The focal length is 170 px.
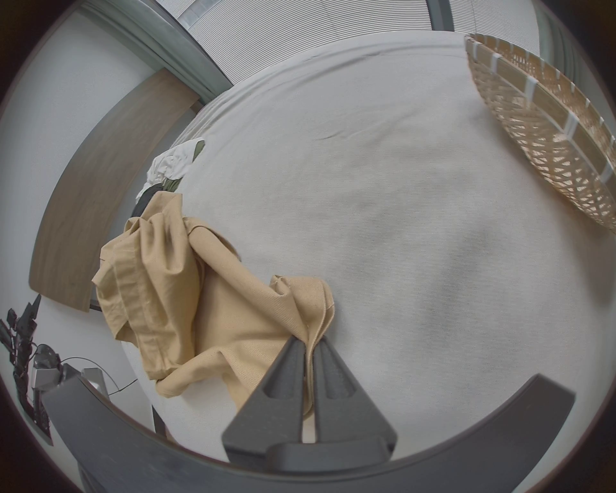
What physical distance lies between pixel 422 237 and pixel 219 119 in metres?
0.644

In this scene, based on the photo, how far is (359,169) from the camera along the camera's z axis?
131 mm

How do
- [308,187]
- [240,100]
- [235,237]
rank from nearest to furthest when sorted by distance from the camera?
[308,187]
[235,237]
[240,100]

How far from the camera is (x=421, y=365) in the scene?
69mm

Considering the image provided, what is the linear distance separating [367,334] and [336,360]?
0.034 meters

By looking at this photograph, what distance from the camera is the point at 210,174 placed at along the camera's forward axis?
267 mm

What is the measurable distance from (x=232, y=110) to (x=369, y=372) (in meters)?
0.645

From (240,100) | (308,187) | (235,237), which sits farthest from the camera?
(240,100)

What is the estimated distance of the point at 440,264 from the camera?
0.269 feet

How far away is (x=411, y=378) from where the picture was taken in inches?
2.69

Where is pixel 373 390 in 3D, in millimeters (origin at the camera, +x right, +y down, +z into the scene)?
(39, 84, 74)

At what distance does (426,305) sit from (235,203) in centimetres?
21.4

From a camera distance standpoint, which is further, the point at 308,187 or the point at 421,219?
the point at 308,187

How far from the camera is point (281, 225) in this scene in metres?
0.148

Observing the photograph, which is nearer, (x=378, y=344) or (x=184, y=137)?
(x=378, y=344)

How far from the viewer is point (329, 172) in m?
0.145

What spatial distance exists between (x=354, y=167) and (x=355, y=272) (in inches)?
3.62

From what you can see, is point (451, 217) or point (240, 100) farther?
point (240, 100)

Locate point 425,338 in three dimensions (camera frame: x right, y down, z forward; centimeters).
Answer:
(6.6, 5.1, 7.3)

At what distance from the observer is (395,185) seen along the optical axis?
0.365 feet

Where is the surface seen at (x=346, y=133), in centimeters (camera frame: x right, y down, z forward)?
(4.2, -12.2, 15.5)

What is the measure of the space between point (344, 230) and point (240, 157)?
221 millimetres

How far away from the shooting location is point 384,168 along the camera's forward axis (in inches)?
4.74
